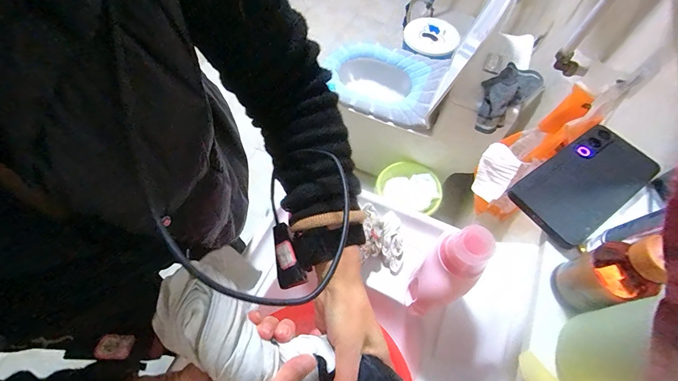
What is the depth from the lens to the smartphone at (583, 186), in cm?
33.4
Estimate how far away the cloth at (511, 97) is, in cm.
91.5
